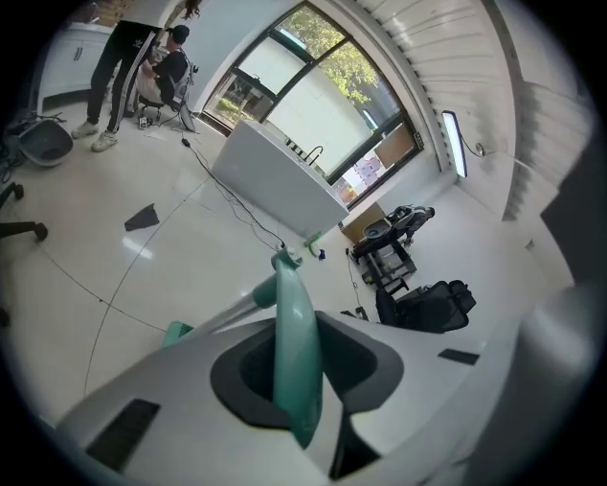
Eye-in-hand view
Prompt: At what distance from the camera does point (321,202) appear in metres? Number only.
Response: 2.27

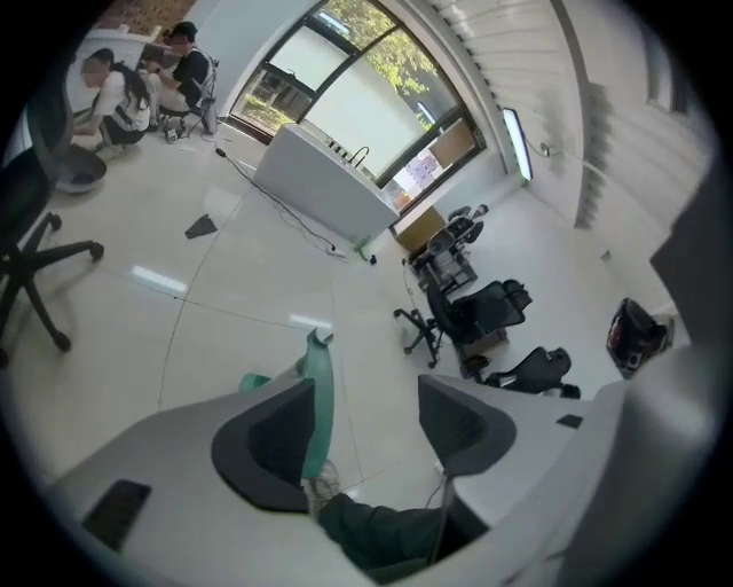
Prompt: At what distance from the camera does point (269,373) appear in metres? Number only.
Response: 1.03

